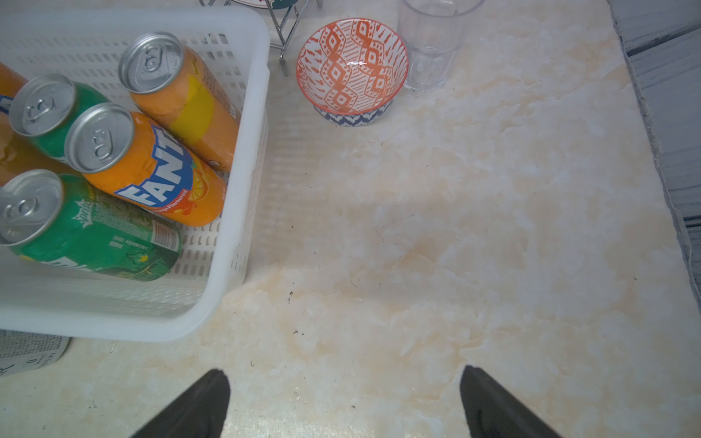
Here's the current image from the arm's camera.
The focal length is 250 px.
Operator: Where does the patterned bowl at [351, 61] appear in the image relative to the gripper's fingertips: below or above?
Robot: Above
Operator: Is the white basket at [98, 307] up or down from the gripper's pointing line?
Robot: Down
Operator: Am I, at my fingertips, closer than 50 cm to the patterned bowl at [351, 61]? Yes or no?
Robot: Yes
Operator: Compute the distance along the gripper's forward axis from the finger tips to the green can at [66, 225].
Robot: 8.6 cm
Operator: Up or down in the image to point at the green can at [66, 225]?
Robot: Up
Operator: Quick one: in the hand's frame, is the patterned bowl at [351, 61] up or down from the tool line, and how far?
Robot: Up: 12.5 cm
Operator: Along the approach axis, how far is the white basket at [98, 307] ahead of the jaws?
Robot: 7.0 cm
